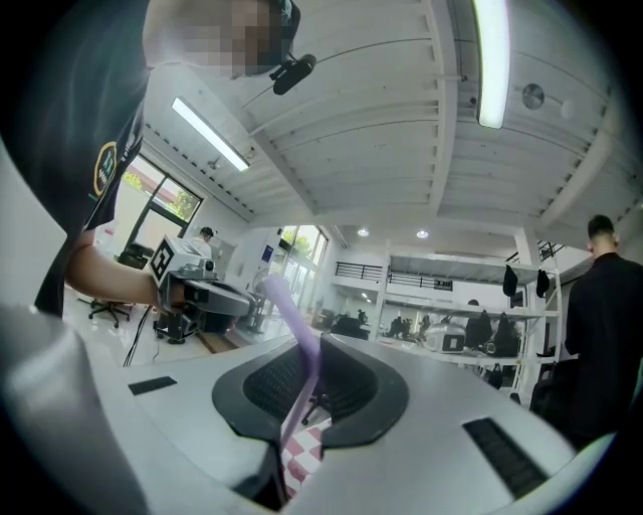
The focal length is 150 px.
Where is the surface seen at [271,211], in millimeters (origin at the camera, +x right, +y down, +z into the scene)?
(-1281, -1154, 3801)

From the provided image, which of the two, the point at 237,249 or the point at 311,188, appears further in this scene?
the point at 237,249

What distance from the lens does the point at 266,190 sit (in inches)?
117.09

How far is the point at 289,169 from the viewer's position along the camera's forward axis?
225.7cm

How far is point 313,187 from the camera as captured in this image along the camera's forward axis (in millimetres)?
2572

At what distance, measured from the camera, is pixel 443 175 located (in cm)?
136.5

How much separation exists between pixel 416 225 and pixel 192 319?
102.30 inches

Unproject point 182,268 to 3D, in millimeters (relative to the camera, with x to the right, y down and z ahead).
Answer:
(-240, 21, 210)

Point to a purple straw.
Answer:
(291, 320)

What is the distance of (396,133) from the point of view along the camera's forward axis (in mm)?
1304

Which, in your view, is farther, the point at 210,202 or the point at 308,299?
the point at 308,299

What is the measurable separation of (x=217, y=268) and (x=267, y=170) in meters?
2.268

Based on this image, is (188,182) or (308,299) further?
(308,299)

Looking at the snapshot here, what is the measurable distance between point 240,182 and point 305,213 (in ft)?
5.229

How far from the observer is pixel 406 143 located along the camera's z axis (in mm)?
1369

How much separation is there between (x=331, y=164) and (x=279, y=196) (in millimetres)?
1483

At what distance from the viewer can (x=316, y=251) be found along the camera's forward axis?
21.337ft

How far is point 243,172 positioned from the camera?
2.552 meters
